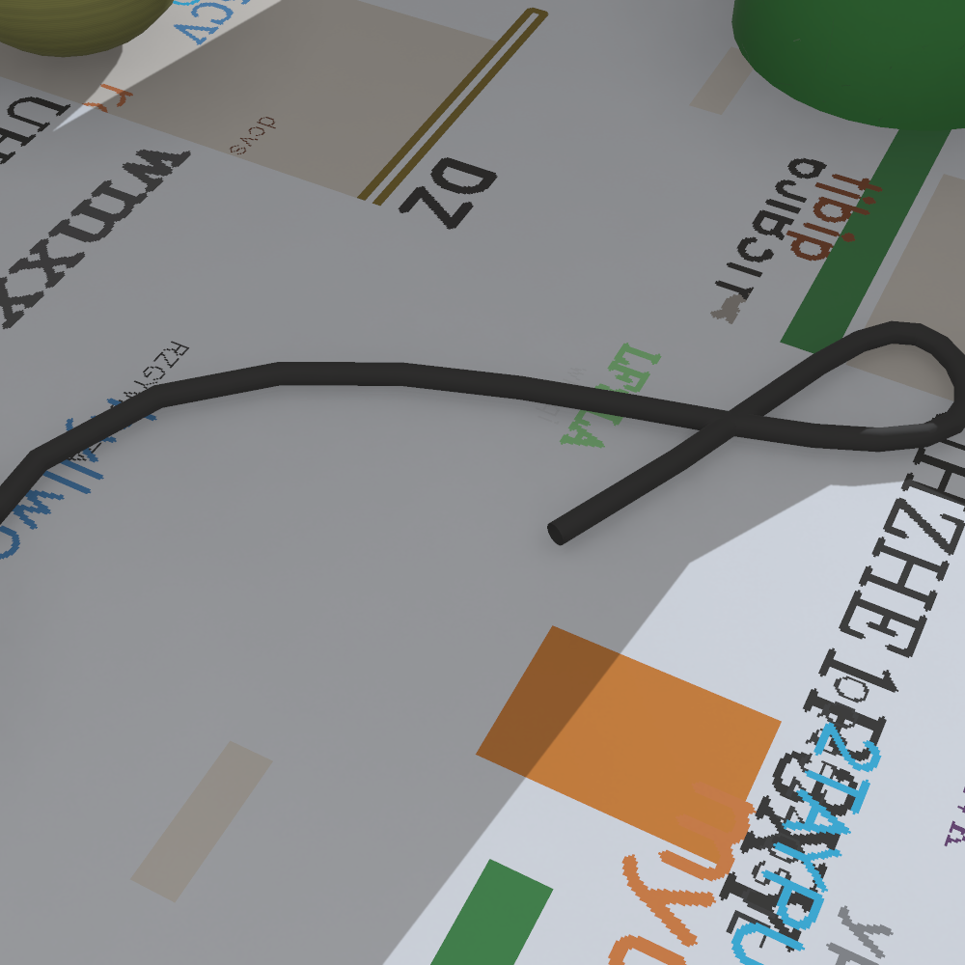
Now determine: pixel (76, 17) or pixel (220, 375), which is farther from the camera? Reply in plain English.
Pixel (76, 17) is farther.
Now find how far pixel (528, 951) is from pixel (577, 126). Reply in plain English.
My estimate is 8.5 inches.
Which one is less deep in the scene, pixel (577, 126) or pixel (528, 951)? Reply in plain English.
Pixel (528, 951) is closest.
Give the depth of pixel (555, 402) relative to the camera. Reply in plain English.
Close to 12.5 inches.
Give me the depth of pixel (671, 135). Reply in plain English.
15.0 inches.
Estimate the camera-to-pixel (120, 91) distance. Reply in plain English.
Somewhere near 15.5 inches.
